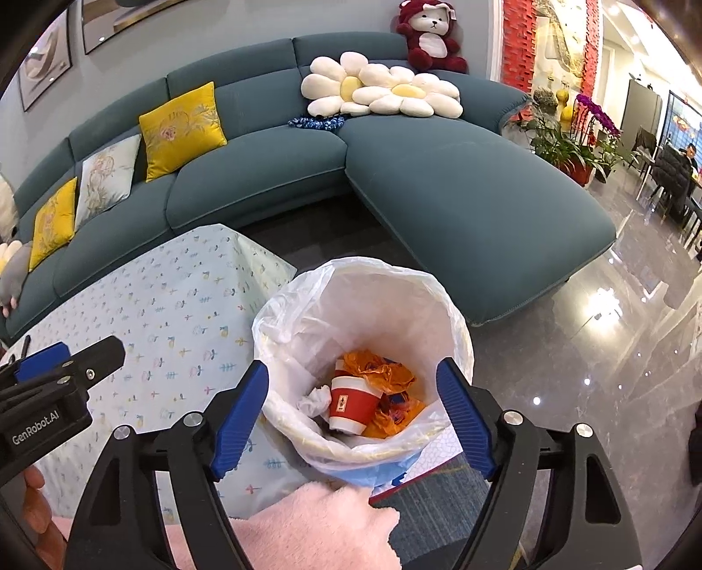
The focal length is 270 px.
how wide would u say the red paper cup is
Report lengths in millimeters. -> around 69 mm
